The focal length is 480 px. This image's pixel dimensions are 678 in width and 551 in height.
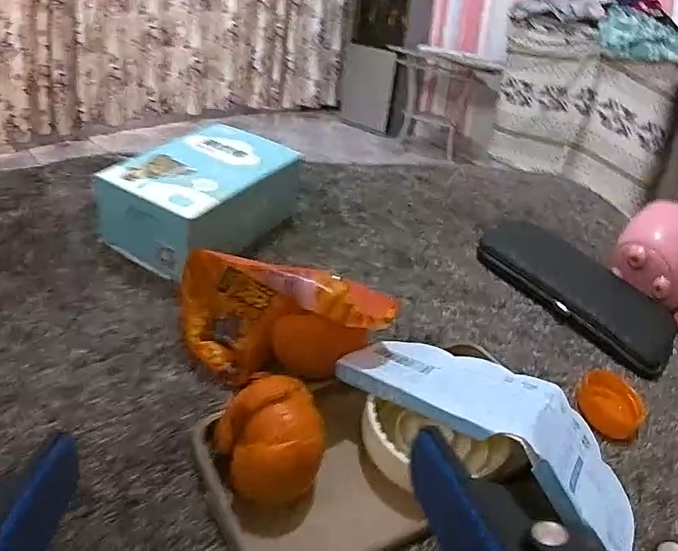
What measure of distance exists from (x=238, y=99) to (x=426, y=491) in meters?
2.739

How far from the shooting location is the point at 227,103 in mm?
2537

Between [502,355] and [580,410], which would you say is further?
[502,355]

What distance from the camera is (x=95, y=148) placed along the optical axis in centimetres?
191.3

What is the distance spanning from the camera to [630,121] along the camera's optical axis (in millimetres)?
1627

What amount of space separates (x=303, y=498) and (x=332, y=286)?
0.246 feet

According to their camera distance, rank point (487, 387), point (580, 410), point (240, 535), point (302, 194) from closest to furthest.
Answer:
1. point (240, 535)
2. point (487, 387)
3. point (580, 410)
4. point (302, 194)

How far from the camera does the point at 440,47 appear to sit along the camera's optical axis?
261.2 centimetres

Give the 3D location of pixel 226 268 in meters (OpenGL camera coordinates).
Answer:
(-0.047, 0.003, -0.198)

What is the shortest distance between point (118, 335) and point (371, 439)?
4.80 inches

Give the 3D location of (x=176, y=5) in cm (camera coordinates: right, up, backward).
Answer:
(-72.9, 135.4, -203.5)

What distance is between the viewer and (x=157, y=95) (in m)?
2.226

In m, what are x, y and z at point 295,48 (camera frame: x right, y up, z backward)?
(-0.204, 1.319, -2.602)

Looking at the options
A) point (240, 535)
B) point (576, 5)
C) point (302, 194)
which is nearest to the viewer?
point (240, 535)

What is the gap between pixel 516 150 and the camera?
2028mm

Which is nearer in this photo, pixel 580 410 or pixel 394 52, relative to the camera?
pixel 580 410

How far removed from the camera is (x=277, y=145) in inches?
11.82

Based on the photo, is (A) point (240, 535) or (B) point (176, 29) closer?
(A) point (240, 535)

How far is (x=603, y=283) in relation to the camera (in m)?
0.307

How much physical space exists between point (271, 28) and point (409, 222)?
2526 millimetres

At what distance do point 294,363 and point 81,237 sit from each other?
0.161m

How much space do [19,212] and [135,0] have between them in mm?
2161

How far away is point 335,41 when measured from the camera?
8.999 feet
